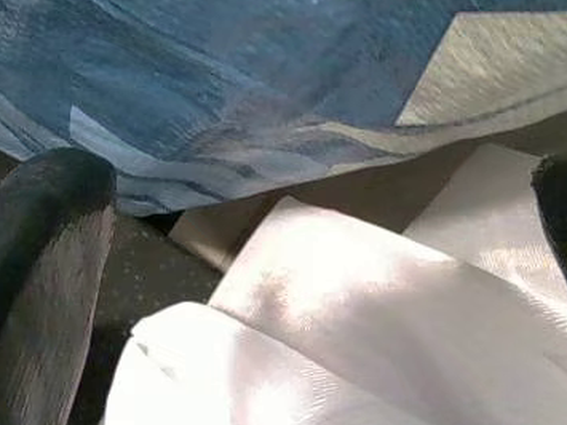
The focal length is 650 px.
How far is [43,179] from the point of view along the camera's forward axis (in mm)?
76

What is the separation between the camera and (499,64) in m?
0.129

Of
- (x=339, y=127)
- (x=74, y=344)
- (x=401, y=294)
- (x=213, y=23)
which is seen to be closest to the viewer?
(x=74, y=344)

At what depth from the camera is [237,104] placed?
0.586 feet

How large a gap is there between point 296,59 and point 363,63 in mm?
16

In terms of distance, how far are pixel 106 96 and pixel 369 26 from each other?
98 mm

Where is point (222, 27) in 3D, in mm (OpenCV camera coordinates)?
(-14, -43, 147)

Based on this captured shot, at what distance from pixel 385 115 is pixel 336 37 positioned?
32 millimetres

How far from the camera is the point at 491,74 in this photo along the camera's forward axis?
0.434 ft

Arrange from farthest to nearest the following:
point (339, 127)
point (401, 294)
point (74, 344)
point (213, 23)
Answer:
point (401, 294)
point (339, 127)
point (213, 23)
point (74, 344)

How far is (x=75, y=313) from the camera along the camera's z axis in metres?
0.080

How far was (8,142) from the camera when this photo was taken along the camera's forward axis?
13.71 inches

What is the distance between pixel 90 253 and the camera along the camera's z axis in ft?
0.275

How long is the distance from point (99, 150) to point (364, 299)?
11.7 centimetres

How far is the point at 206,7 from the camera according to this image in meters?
0.142

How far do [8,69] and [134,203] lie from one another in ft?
0.504

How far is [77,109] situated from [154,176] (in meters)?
0.060

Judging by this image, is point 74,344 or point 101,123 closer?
point 74,344

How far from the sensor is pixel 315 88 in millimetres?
162

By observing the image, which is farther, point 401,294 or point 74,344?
point 401,294

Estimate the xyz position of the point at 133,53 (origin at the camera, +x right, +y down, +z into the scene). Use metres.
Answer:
(-0.040, -0.043, 0.169)

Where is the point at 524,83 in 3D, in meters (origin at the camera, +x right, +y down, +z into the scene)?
(0.048, -0.026, 0.131)

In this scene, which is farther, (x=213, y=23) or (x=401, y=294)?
(x=401, y=294)
